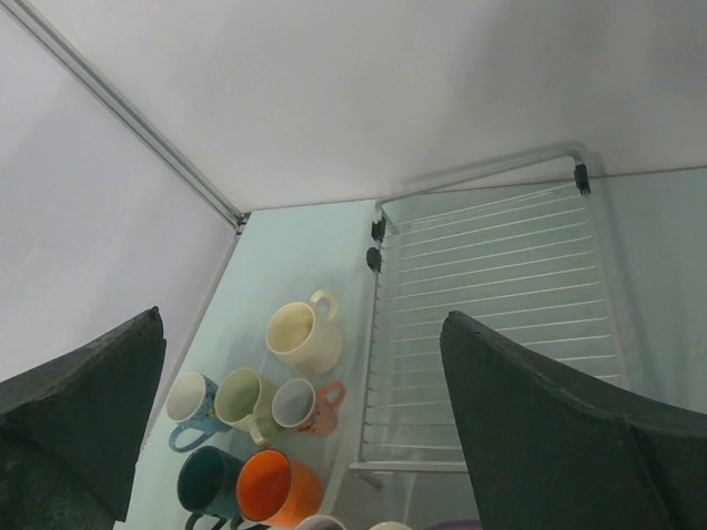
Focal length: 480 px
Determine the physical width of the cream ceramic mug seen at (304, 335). Close to 4.3 inches.
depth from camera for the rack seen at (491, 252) It's roughly 28.6 inches from the lens.
